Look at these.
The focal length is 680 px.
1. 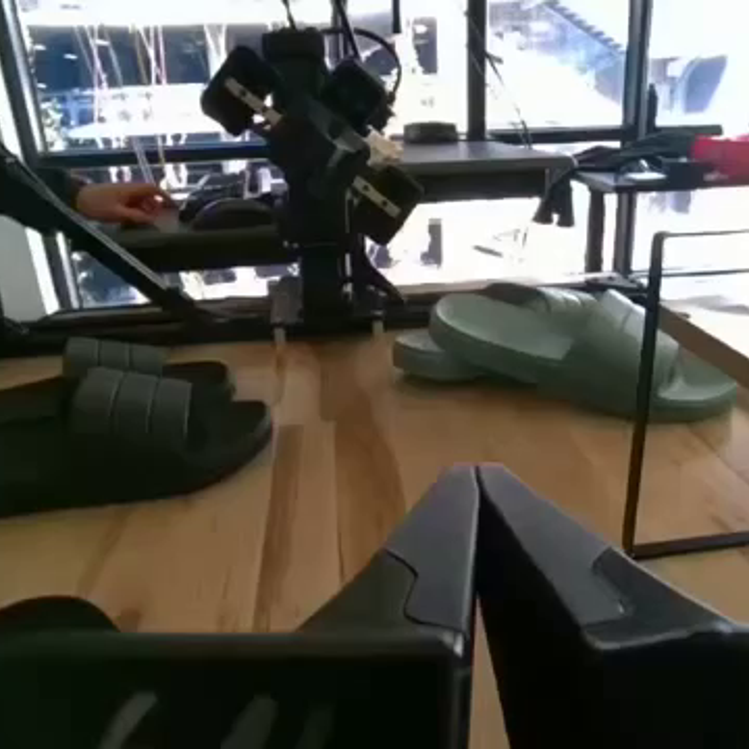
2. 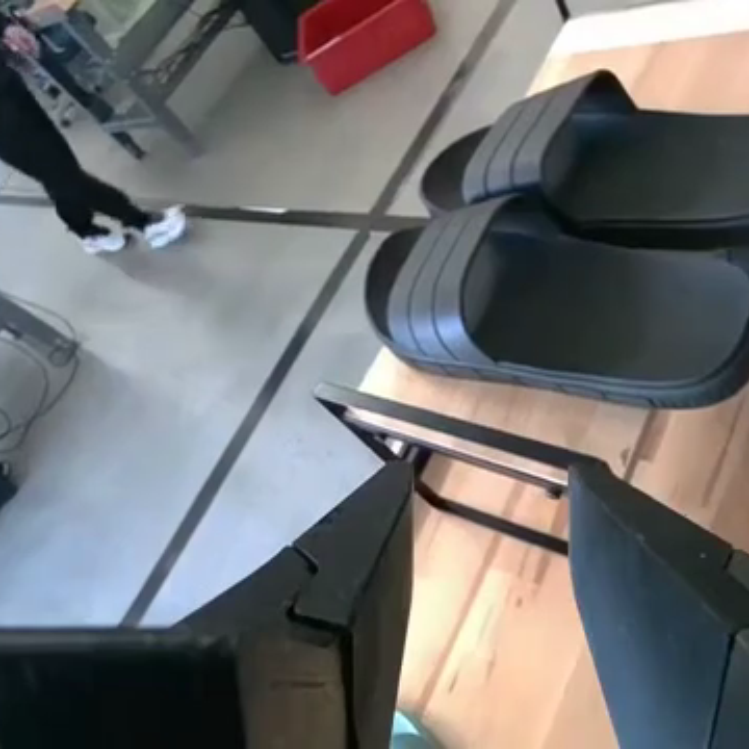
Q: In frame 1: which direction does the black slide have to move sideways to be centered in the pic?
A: Right
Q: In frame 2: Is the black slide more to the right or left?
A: Right
